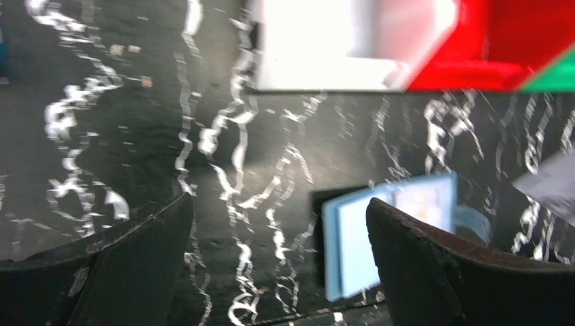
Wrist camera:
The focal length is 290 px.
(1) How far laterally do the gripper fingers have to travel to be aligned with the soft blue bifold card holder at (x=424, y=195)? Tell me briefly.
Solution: From here, 14.4 cm to the right.
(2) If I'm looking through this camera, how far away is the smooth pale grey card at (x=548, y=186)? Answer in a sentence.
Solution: It's roughly 34.2 cm from the lens.
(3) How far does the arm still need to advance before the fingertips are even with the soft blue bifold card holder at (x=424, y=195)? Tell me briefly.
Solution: 8.2 cm.
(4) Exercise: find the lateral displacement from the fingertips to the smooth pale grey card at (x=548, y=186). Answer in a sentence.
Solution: It comes to 31.7 cm to the right.
